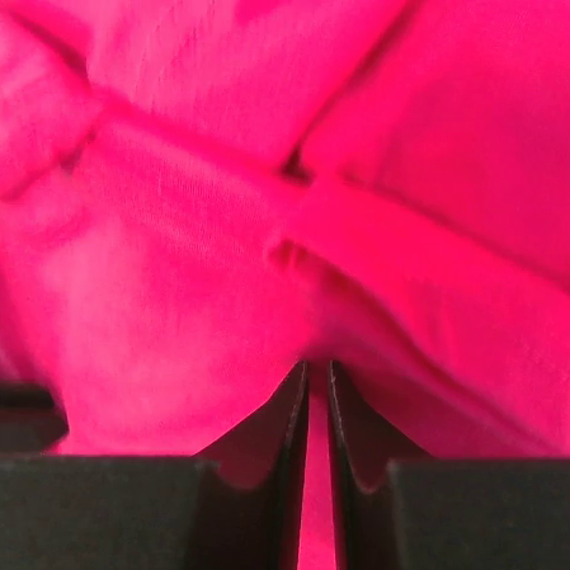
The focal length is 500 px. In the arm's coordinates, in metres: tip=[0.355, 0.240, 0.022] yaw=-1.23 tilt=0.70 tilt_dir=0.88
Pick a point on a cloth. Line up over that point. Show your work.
Cloth: pixel (457, 199)
Where the gripper would land: (316, 374)
Gap right in the picture ≈ 0.038 m
Gap up in the picture ≈ 0.052 m
Picture right, in the arm's axes = (cos(yaw), sin(yaw)) = (cos(-1.23), sin(-1.23)) = (0.334, -0.942)
Picture up, in the arm's axes = (-sin(yaw), cos(yaw)) = (0.942, 0.334)
Move = gap right · picture right + gap up · picture up = 0.038 · (0.334, -0.942) + 0.052 · (0.942, 0.334) = (0.062, -0.018) m
New position = tip + move = (0.355, 0.240) + (0.062, -0.018) = (0.417, 0.222) m
Distance to move = √(0.062² + (-0.018)²) = 0.065 m
Lined up before the move (within 0.02 m)? 0.065 ≥ 0.02, so no
